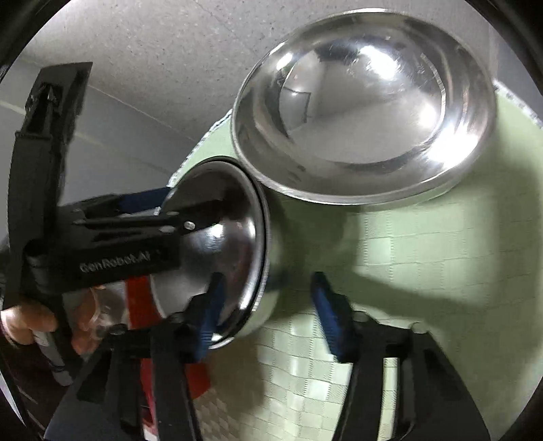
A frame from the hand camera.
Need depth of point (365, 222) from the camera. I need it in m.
roughly 0.121 m
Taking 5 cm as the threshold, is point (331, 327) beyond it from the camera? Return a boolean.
true
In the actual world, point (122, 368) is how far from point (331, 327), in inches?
roughly 3.3 in
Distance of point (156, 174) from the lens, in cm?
roughly 105.7 cm
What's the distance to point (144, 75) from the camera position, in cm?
roughly 67.9 cm
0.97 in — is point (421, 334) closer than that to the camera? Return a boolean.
false
